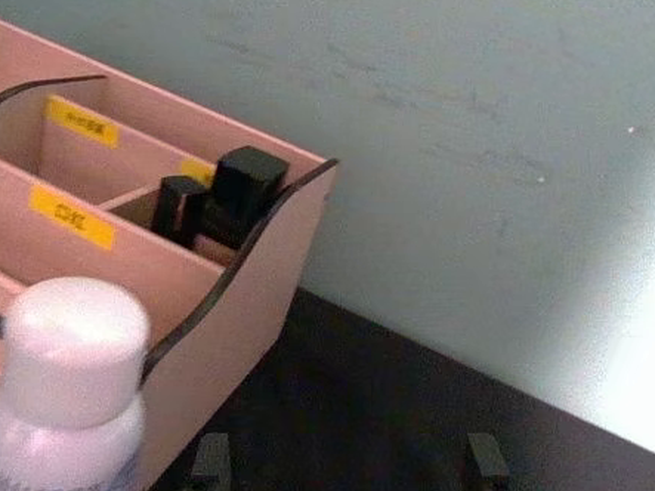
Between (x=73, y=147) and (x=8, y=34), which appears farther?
(x=8, y=34)

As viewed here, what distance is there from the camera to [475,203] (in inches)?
16.97

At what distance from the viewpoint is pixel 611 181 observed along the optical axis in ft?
1.305

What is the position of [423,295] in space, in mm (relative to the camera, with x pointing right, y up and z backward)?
(77, -40, -468)

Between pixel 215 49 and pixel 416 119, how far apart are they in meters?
0.165

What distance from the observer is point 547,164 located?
40.7 cm

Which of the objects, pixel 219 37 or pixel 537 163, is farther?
pixel 219 37

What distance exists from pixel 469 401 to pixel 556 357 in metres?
0.088

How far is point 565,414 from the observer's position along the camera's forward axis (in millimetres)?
440

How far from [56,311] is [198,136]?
24.6 cm

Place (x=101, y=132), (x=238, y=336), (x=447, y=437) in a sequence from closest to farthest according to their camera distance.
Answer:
(x=238, y=336)
(x=101, y=132)
(x=447, y=437)

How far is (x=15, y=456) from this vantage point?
146 mm

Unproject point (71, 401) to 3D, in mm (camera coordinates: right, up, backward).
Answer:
(-63, -38, -141)

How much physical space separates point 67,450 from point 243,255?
0.425ft

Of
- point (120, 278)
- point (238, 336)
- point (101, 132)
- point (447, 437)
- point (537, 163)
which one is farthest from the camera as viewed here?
point (537, 163)

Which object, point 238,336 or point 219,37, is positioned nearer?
point 238,336

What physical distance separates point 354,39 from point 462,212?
0.148 meters

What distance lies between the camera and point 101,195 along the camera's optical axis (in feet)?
1.143

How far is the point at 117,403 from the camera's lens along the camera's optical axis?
0.150 m

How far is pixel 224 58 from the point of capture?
0.455 meters

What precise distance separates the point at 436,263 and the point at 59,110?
284mm

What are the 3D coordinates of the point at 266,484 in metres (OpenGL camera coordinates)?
(-0.031, -0.124, -0.297)

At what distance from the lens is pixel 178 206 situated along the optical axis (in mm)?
288
